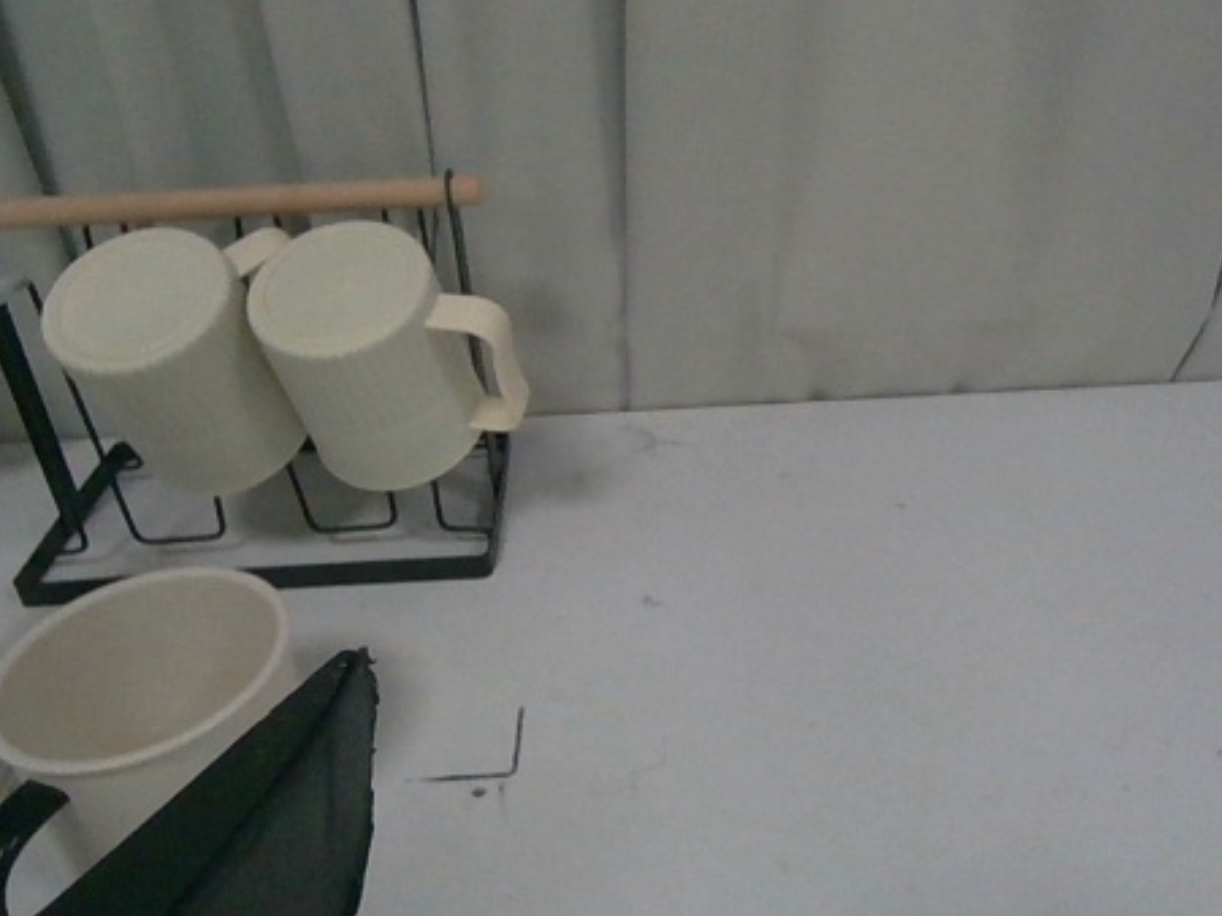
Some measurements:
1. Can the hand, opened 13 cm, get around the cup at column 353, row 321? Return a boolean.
true
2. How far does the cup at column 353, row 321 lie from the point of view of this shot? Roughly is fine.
Close to 16 in.
